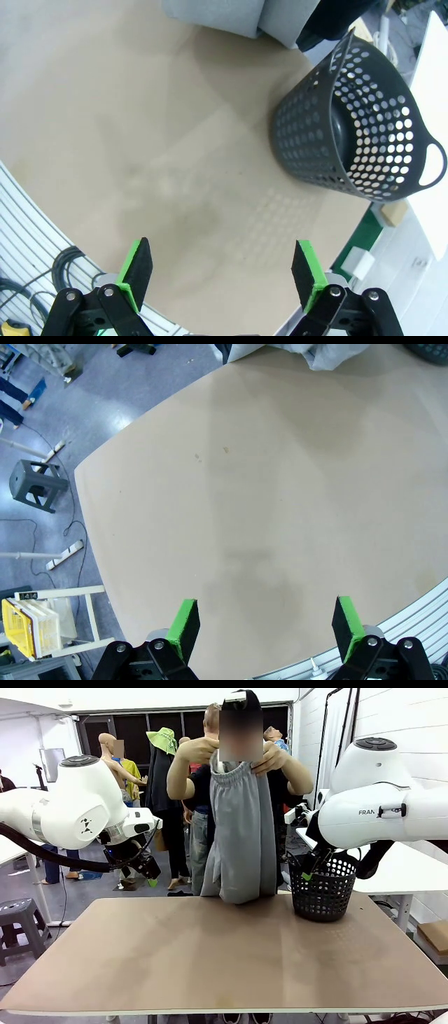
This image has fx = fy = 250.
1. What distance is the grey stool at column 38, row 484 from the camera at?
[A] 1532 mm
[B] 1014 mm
[A]
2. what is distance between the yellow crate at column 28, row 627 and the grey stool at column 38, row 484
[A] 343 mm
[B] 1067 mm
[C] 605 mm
[B]
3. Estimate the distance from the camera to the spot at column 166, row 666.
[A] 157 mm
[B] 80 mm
[B]
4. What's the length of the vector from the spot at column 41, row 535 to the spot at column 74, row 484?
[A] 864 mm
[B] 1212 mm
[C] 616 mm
[C]
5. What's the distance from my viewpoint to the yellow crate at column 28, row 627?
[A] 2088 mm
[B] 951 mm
[B]
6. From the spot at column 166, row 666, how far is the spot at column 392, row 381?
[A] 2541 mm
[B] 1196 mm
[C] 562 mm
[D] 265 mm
[C]
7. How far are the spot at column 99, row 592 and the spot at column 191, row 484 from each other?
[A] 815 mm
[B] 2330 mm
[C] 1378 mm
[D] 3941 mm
[C]
